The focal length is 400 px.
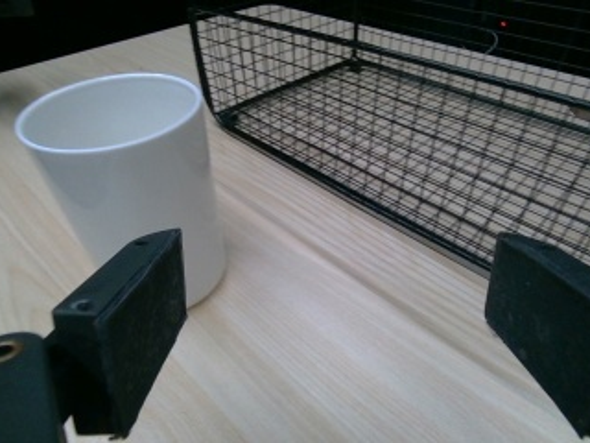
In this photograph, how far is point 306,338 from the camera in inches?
7.79

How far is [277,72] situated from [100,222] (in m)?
0.347

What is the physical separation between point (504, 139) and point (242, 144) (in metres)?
0.220

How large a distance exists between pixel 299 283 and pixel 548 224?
0.166 meters

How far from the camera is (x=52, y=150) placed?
0.458 feet

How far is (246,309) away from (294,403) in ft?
0.185

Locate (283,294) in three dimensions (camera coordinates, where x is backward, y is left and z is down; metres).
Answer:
(-0.219, 0.006, 0.040)

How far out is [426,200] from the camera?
0.891 feet

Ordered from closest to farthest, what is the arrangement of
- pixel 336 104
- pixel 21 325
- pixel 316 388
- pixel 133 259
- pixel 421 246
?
pixel 133 259
pixel 316 388
pixel 21 325
pixel 421 246
pixel 336 104

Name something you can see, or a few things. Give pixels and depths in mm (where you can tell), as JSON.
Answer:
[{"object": "cup", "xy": [128, 174], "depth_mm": 147}, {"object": "basket", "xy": [458, 120]}]

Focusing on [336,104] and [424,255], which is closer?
[424,255]

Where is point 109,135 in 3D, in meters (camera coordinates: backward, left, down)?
(-0.201, 0.093, -0.043)

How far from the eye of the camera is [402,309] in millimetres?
210

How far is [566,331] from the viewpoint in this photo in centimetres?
7.1

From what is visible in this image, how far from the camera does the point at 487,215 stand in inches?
10.35

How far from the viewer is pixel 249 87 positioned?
430 mm

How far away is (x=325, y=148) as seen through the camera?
1.077 ft

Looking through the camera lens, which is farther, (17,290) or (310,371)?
(17,290)
